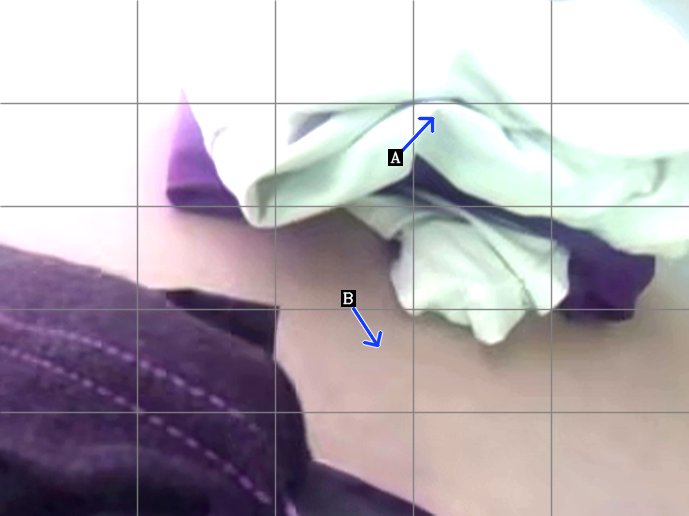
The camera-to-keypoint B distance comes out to 33.0 centimetres.
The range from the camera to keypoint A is 30.5 centimetres.
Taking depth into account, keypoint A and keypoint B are 10.8 centimetres apart.
